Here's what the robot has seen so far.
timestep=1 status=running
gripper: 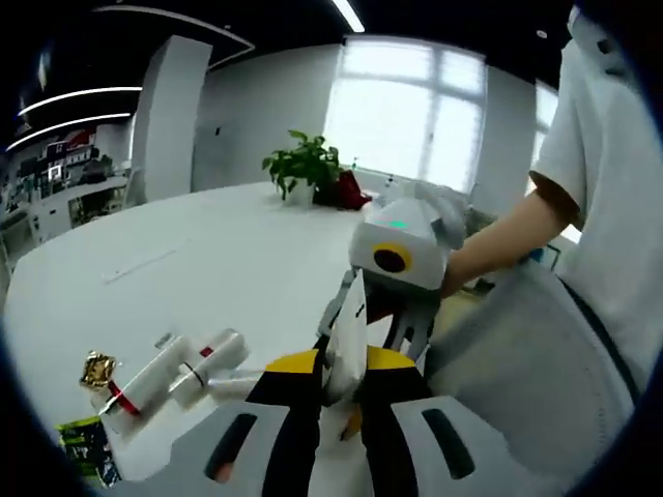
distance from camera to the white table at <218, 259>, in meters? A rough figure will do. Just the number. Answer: 0.45
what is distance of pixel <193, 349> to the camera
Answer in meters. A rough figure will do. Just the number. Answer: 0.20
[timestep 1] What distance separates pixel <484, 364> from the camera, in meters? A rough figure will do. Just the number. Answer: 0.19
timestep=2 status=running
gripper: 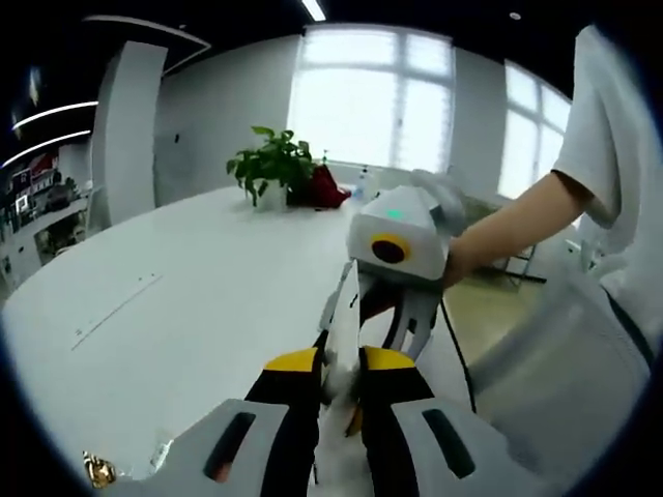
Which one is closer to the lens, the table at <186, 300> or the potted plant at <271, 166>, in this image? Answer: table
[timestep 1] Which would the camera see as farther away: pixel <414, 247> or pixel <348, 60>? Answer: pixel <348, 60>
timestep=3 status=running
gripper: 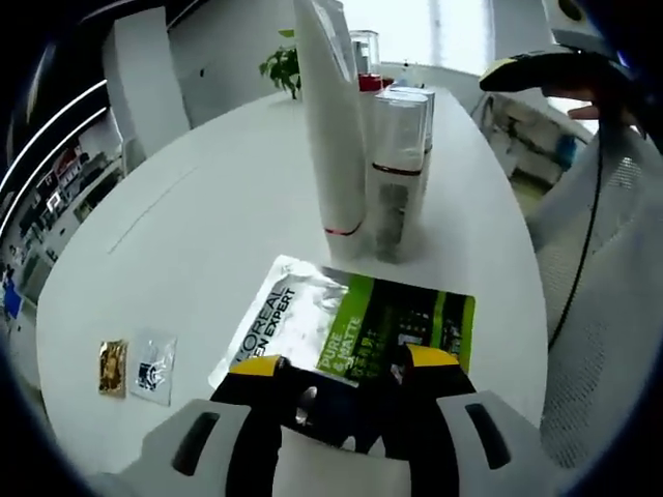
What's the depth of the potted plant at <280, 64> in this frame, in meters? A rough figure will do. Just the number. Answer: 0.62
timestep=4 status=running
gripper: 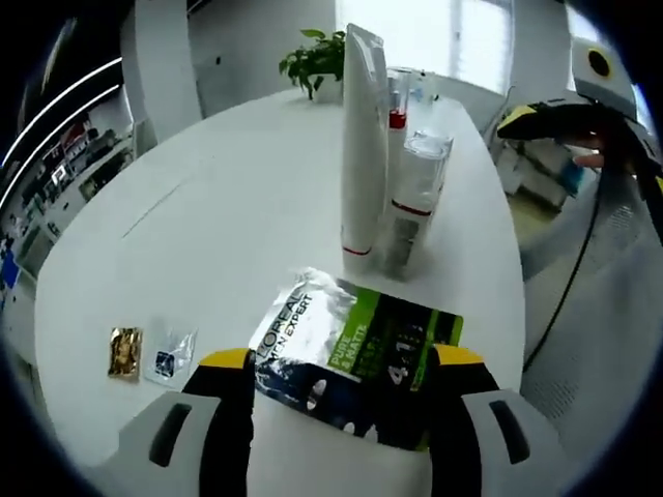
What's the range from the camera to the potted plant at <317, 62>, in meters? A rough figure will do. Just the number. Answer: 0.59
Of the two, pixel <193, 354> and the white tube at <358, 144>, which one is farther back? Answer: pixel <193, 354>
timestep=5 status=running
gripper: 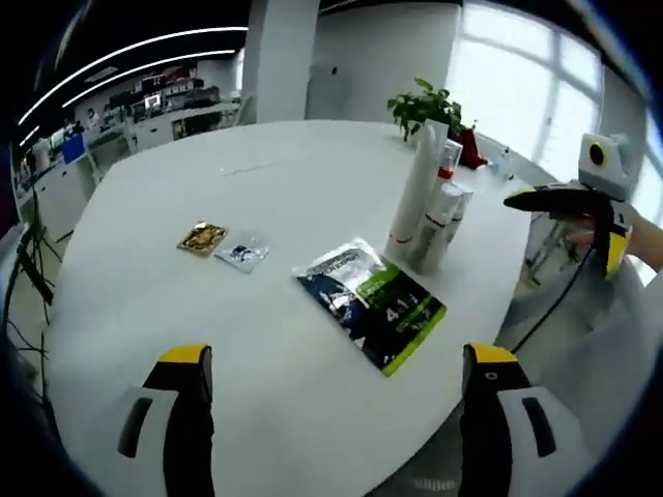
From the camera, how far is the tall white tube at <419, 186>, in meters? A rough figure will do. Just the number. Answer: 0.23
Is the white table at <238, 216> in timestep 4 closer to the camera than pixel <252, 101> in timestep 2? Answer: yes
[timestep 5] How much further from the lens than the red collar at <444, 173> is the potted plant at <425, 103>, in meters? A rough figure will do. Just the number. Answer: 0.50
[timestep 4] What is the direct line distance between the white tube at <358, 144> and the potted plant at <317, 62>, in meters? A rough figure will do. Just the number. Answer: 0.79
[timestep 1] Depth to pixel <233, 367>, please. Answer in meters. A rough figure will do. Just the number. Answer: 0.22
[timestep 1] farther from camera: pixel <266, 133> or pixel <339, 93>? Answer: pixel <266, 133>
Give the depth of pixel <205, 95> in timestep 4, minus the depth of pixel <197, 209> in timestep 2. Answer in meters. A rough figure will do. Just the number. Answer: 1.50
